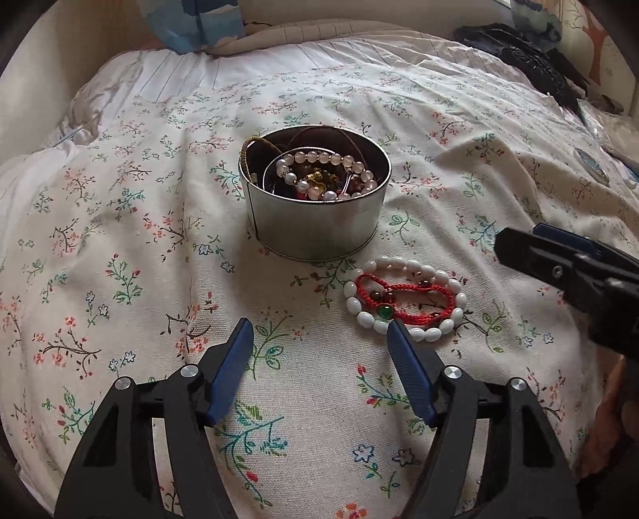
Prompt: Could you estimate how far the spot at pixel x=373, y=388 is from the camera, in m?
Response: 0.108 metres.

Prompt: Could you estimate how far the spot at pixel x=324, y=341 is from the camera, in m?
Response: 0.126 metres.

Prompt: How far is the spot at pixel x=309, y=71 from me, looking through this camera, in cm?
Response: 39.8 centimetres.

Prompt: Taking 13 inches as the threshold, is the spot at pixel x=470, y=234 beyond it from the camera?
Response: Nope.

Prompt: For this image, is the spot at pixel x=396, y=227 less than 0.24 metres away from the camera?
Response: Yep.

